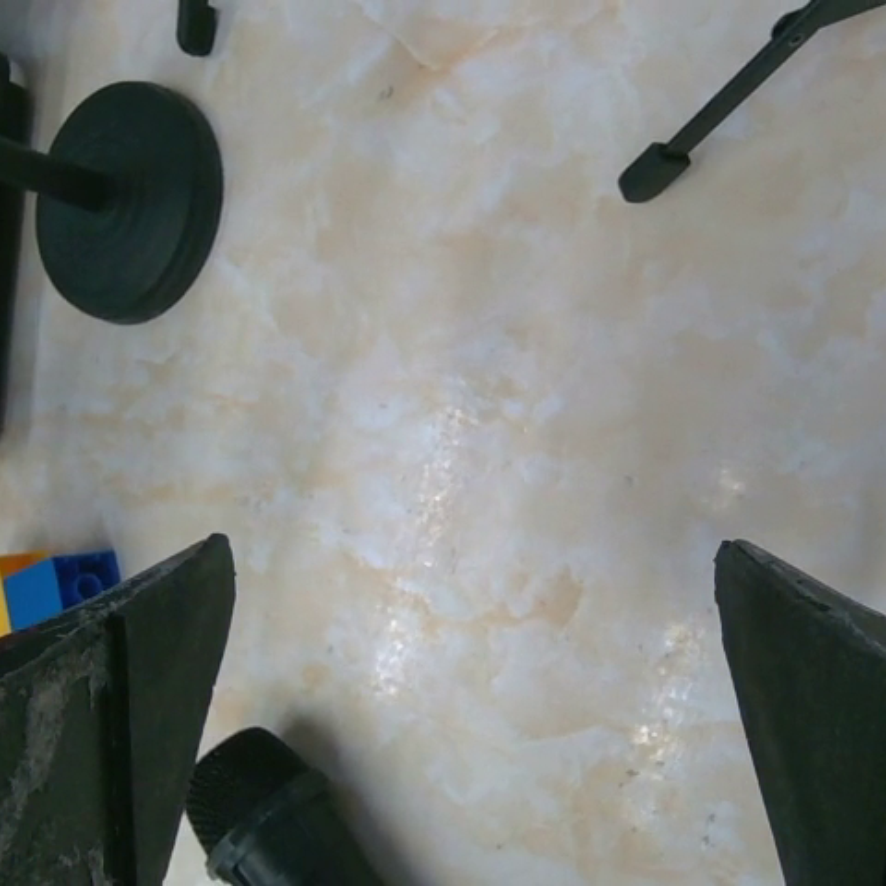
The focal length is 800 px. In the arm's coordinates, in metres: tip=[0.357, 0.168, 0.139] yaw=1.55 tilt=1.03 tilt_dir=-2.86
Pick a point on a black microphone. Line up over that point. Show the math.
Black microphone: pixel (263, 816)
Where the gripper would land: (651, 544)
Offset right in the image ≈ -0.128 m
Offset up in the image ≈ -0.095 m
Image right, in the arm's axes = (cos(yaw), sin(yaw)) = (cos(1.55), sin(1.55)) = (0.021, 1.000)
Image up, in the arm's axes = (-sin(yaw), cos(yaw)) = (-1.000, 0.021)
Move = offset right · image right + offset up · image up = -0.128 · (0.021, 1.000) + (-0.095) · (-1.000, 0.021) = (0.092, -0.130) m
Goal = tip + move = (0.357, 0.168) + (0.092, -0.130) = (0.449, 0.038) m
Distance to move = √(0.092² + (-0.130)²) = 0.159 m
Lined up to begin with (within 0.02 m)? 0.159 ≥ 0.02, so no
